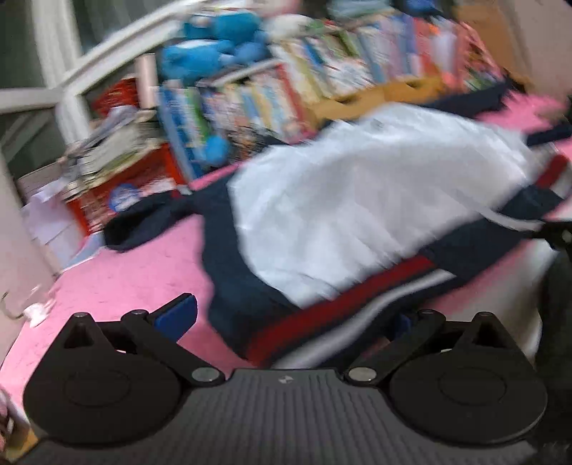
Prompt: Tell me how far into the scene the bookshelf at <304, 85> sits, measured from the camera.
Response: 68.3cm.

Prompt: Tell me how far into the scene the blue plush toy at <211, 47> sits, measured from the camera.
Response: 56.4cm.

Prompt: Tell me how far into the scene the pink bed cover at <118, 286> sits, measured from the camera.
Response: 29.2cm.

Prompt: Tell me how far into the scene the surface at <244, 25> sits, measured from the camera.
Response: 55.1cm.

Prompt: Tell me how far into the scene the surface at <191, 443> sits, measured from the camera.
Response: 3.6cm.

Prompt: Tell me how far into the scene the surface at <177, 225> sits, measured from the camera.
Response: 40.7cm.

